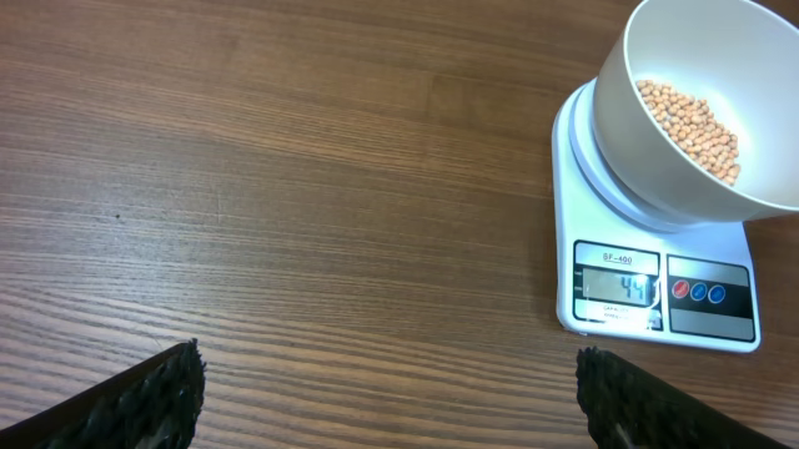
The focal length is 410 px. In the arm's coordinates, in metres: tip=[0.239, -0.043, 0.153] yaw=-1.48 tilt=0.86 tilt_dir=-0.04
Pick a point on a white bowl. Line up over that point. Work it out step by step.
White bowl: pixel (717, 45)
Going straight down, the gripper lands at: (359, 383)
Error right in the picture ~ 0.252 m
Error up in the picture ~ 0.236 m
Picture right, in the arm's axes = (cos(yaw), sin(yaw)) = (cos(-1.48), sin(-1.48)) = (0.091, -0.996)
Picture up, in the arm's axes = (-sin(yaw), cos(yaw)) = (0.996, 0.091)
Move = error right * picture right + error up * picture up = 0.252 * (0.091, -0.996) + 0.236 * (0.996, 0.091) = (0.258, -0.230) m
Target = tip + move = (0.239, -0.043) + (0.258, -0.230) = (0.497, -0.273) m
Length of the move = sqrt(0.258**2 + (-0.230)**2) = 0.346 m
Lined up already (within 0.02 m)? 0.346 >= 0.02, so no
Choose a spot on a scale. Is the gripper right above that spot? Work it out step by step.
Scale: pixel (656, 272)
Going straight down, the gripper lands at: (359, 383)
Error right in the picture ~ 0.205 m
Error up in the picture ~ 0.075 m
Picture right, in the arm's axes = (cos(yaw), sin(yaw)) = (cos(-1.48), sin(-1.48)) = (0.091, -0.996)
Picture up, in the arm's axes = (-sin(yaw), cos(yaw)) = (0.996, 0.091)
Move = error right * picture right + error up * picture up = 0.205 * (0.091, -0.996) + 0.075 * (0.996, 0.091) = (0.093, -0.197) m
Target = tip + move = (0.239, -0.043) + (0.093, -0.197) = (0.332, -0.240) m
Length of the move = sqrt(0.093**2 + (-0.197)**2) = 0.218 m
Lined up (within 0.02 m)? 0.218 >= 0.02, so no
